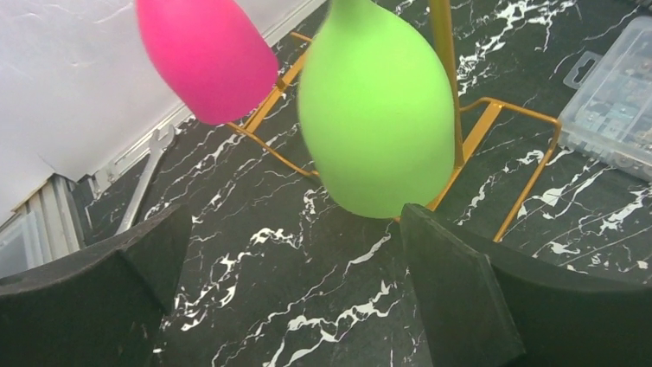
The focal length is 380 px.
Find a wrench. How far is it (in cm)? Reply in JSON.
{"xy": [160, 144], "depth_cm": 57.2}
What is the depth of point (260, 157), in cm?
49.4
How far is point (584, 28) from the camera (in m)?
0.41
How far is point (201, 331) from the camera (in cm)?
41.2
